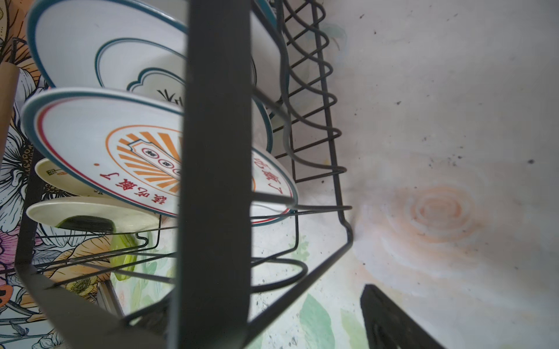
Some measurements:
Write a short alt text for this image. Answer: Decorated plates in a dark wire dish rack
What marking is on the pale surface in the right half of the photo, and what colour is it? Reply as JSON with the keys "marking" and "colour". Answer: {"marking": "faded concentric rings", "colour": "pale orange-pink"}
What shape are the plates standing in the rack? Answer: The plates are round.
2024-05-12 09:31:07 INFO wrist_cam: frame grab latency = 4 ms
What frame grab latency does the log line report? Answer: 4 ms
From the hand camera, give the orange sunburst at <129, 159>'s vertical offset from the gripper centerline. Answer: 0.038 m up relative to the gripper axis.
